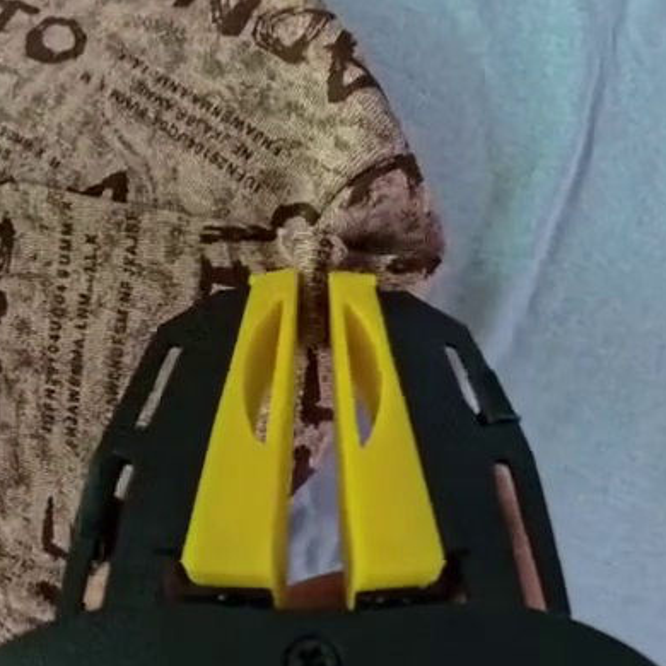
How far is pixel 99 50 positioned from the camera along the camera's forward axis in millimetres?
176

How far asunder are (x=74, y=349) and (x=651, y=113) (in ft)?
1.038

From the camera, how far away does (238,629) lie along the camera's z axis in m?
0.050

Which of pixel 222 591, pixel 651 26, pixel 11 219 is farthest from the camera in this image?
pixel 651 26

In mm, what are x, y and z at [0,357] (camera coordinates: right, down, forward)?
(-143, 13, 174)

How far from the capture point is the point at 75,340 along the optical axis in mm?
177

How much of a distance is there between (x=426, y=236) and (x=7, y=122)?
0.196 m

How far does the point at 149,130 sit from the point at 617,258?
0.772ft

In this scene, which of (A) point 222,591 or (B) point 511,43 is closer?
(A) point 222,591

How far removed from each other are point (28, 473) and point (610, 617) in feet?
1.093

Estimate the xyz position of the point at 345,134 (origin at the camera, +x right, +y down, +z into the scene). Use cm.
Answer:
(0.5, -7.7, 17.4)

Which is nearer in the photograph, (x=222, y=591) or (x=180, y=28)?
(x=222, y=591)

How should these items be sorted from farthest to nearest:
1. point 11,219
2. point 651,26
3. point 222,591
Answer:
point 651,26, point 11,219, point 222,591

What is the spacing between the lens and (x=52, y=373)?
17.7 cm

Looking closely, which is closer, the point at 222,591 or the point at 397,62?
the point at 222,591

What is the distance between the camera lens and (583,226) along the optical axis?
0.214 metres

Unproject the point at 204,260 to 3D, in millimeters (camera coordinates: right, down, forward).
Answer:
(-50, -28, 178)

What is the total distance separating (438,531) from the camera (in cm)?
6.6

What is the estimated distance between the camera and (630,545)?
0.772ft

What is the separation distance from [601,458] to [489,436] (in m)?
0.195

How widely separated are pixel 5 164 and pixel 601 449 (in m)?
0.325

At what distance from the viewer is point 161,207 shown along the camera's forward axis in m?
0.183

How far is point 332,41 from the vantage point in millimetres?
171
